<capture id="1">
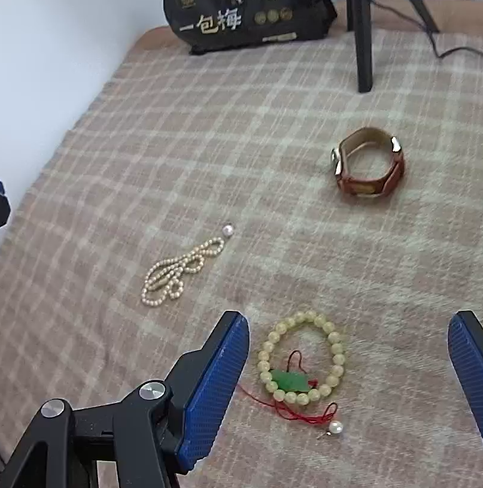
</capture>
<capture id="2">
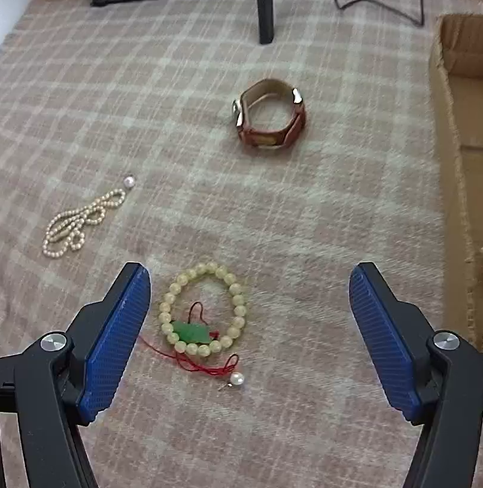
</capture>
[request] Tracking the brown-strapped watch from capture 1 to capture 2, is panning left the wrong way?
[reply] no
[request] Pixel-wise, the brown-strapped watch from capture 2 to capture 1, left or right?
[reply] right
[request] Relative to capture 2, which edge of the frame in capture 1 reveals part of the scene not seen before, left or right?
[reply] left
